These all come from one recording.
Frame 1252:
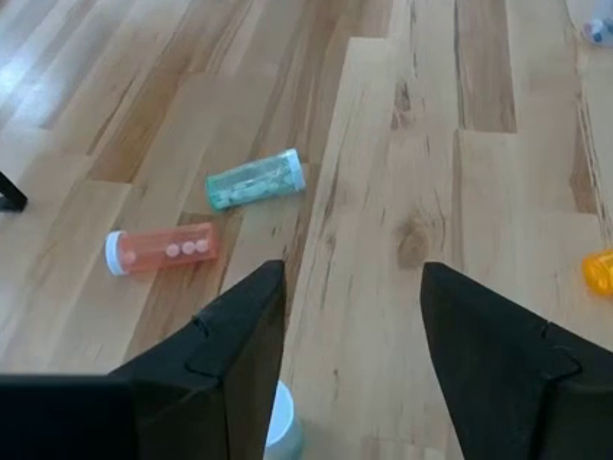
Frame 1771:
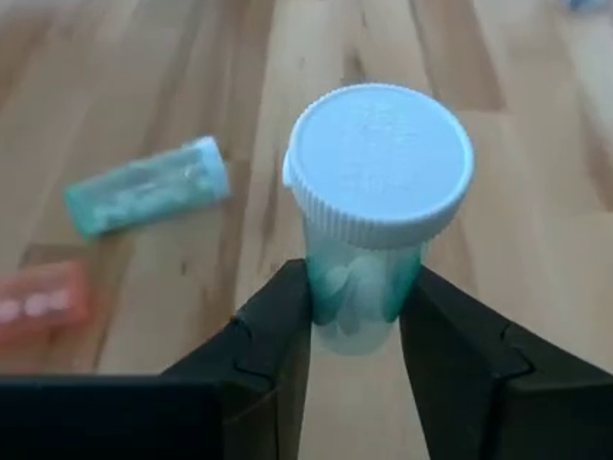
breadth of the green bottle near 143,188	2.6 cm
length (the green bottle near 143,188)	6.5 cm
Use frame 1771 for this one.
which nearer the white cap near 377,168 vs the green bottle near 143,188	The white cap
